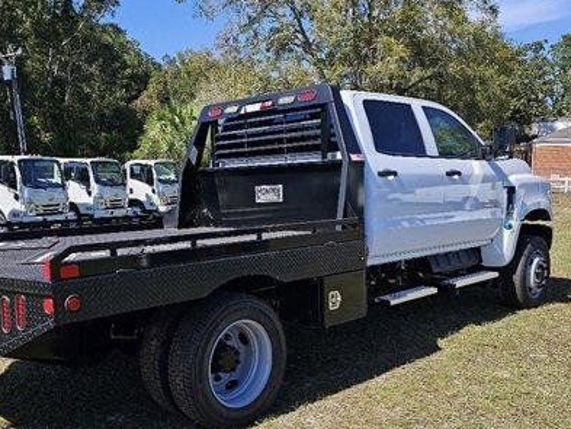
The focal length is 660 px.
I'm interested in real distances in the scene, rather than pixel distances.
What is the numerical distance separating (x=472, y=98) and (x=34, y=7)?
23004 millimetres

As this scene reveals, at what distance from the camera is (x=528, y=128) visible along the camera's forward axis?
6170 cm

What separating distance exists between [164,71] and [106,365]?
55.3 m

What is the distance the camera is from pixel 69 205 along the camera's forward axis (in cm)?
1813

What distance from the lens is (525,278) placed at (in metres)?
7.19

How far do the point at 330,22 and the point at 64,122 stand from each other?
62.1 feet

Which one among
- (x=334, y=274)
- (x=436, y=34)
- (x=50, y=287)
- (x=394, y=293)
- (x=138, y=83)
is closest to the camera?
(x=50, y=287)

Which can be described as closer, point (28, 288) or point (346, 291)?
point (28, 288)

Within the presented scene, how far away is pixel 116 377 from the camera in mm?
4819

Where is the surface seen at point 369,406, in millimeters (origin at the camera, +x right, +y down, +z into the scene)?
(551, 1268, 4367)

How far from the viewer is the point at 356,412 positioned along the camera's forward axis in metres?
4.26

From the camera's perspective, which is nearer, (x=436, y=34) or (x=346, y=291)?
(x=346, y=291)

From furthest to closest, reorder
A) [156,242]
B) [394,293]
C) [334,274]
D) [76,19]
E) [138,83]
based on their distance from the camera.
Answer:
[138,83]
[76,19]
[394,293]
[334,274]
[156,242]

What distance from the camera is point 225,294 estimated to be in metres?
3.96

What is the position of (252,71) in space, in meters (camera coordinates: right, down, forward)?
(-1.38, -5.74, 26.69)

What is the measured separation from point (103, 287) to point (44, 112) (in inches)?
1399

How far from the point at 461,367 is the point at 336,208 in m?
1.57

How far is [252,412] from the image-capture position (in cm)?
402

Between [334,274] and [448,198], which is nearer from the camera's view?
[334,274]

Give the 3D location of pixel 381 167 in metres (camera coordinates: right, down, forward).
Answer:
(0.75, -0.37, 5.32)

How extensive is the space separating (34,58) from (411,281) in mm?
34206

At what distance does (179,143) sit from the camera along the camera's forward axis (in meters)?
30.0

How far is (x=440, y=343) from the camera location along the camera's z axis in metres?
5.92
